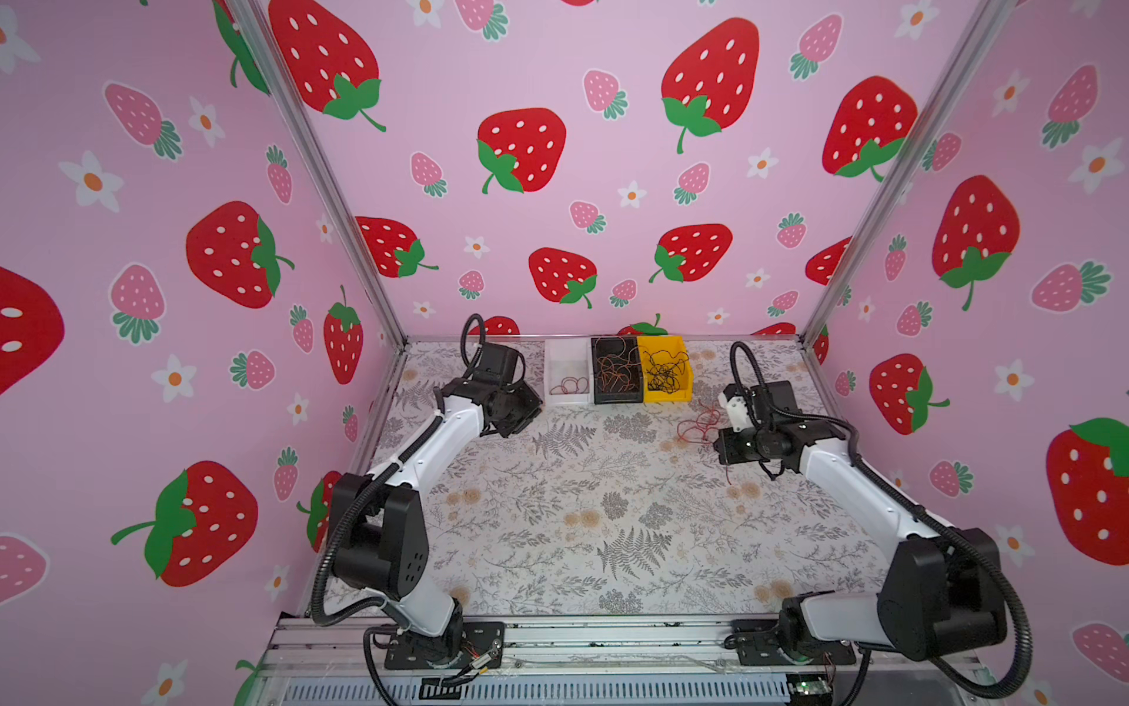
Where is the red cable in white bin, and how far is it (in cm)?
(567, 385), 111.1 cm
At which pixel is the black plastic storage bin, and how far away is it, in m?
(615, 362), 1.137 m
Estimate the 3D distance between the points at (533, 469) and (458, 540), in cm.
21.4
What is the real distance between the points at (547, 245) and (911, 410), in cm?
87.5
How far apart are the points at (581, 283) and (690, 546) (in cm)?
68.8
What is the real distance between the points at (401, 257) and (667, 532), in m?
0.895
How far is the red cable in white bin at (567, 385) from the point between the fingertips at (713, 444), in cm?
40.1
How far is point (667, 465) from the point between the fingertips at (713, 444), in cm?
13.8
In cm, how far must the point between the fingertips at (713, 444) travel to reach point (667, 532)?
20.4
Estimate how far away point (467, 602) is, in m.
0.801
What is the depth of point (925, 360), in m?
0.852
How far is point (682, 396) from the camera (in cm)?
106.4
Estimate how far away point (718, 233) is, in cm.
102.9
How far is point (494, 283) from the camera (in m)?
1.140
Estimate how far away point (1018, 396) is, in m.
0.664
